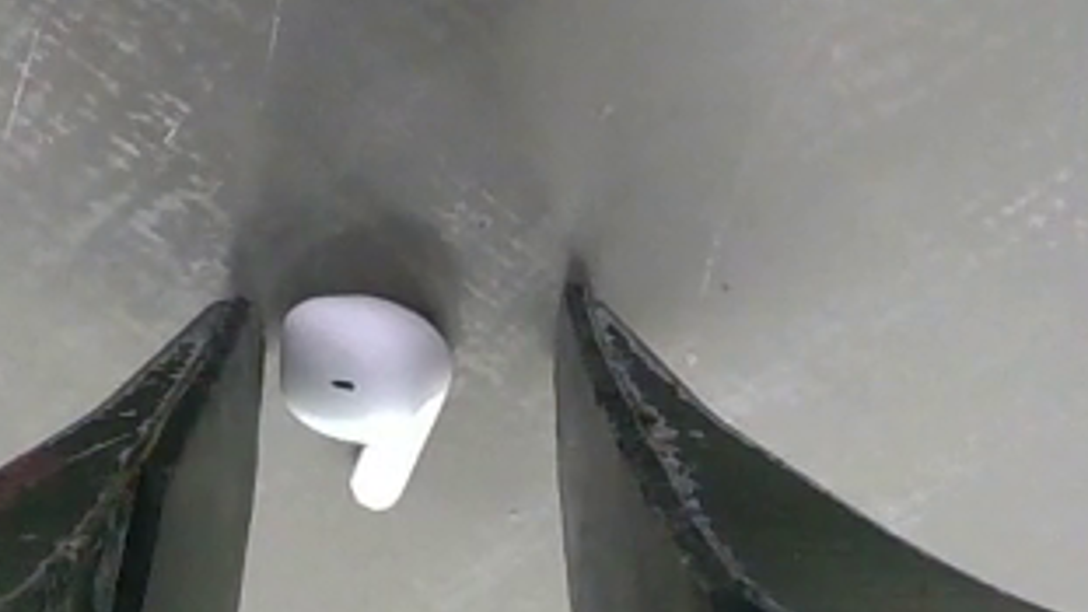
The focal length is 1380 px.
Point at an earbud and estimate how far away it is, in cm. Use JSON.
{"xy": [365, 365], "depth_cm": 14.7}
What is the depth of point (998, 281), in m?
0.143
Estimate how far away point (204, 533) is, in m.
0.110
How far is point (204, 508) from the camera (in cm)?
11.0
